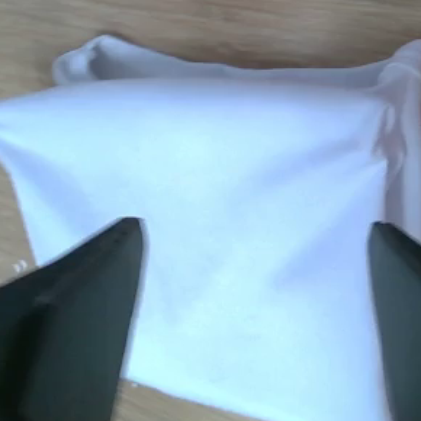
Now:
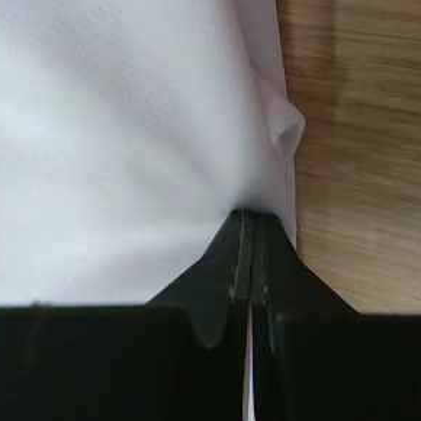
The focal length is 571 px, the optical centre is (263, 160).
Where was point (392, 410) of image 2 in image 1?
on the gripper
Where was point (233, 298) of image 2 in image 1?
on the gripper
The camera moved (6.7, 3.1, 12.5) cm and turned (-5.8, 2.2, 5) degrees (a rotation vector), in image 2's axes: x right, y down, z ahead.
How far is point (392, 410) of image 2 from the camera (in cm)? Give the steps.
In image 1: it moves with the camera, so can't triangulate
Depth by eye ≈ 3.1 cm
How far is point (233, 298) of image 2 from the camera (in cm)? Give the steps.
In image 1: it moves with the camera, so can't triangulate
Depth by eye ≈ 8.8 cm
